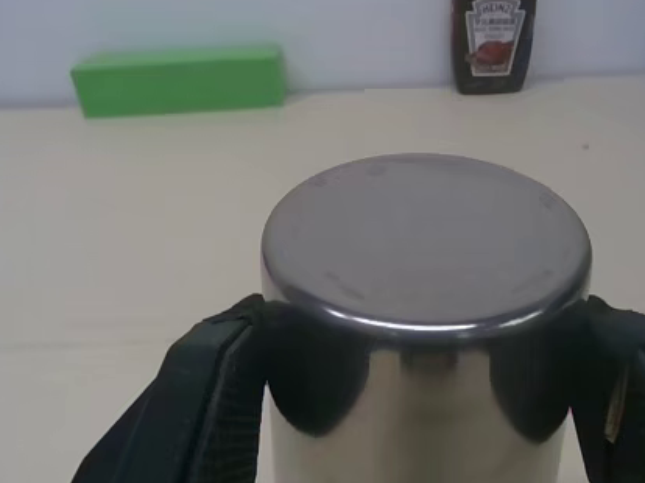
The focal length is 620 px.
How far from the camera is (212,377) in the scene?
0.074 metres

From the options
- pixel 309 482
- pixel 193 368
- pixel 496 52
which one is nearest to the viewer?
pixel 193 368

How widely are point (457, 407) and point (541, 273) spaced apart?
2.3 cm

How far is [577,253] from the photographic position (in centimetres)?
9.1

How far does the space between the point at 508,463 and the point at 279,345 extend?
0.039 metres

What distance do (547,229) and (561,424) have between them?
3.2 centimetres

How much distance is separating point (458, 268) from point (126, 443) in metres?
0.050

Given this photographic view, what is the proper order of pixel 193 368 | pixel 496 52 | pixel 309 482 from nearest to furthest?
1. pixel 193 368
2. pixel 309 482
3. pixel 496 52

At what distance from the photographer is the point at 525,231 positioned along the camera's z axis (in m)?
0.099

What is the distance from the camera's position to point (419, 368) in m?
0.079

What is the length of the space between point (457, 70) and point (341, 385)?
1.667 feet

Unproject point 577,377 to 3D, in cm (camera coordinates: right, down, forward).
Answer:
(3.8, 2.1, 9.0)

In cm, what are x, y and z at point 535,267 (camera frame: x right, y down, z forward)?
(3.1, 0.4, 8.9)

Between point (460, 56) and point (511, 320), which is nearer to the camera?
point (511, 320)

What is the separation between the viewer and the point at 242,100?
555 millimetres

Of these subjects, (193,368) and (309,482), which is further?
(309,482)

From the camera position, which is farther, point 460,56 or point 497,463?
point 460,56

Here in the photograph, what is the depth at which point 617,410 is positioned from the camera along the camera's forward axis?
7.5cm

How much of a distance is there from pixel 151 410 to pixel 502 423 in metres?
0.048

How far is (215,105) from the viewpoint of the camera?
0.555 metres

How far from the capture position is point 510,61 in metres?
0.536

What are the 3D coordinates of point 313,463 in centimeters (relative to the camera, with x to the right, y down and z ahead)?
(-0.1, 3.6, 9.8)

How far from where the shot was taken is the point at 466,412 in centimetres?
8.2
